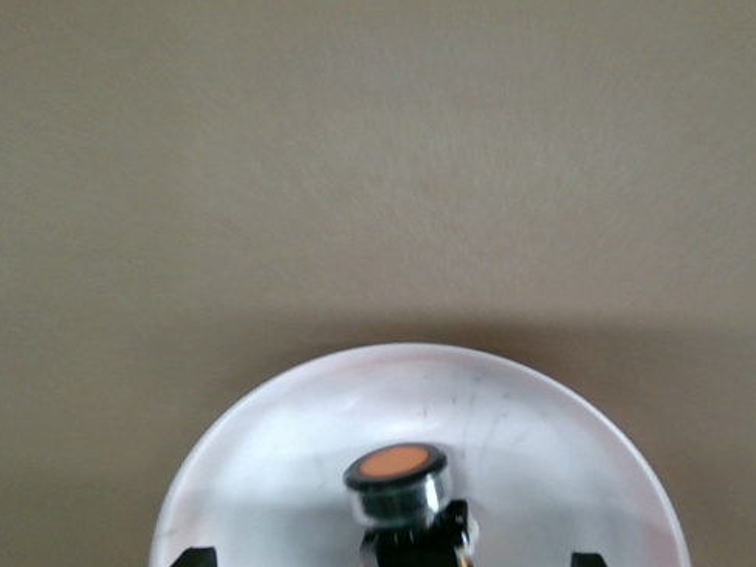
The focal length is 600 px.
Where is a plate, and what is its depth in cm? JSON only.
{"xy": [553, 481], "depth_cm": 21.3}
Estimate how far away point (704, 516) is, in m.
0.21
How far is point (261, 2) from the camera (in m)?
0.20
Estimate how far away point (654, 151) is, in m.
0.20
